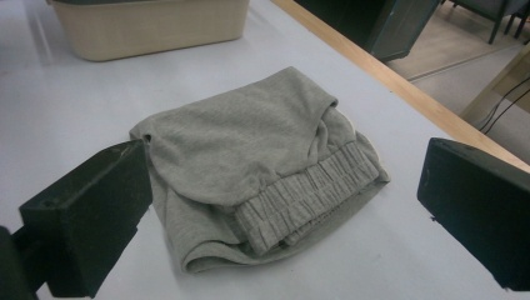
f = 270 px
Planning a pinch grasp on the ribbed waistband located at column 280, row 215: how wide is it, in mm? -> 44 millimeters
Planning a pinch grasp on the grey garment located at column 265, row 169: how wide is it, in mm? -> 222 millimeters
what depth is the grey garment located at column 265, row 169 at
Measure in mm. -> 234 millimeters
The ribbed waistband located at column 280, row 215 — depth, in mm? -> 217 millimeters
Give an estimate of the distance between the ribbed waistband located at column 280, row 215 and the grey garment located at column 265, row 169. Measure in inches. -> 1.6 inches
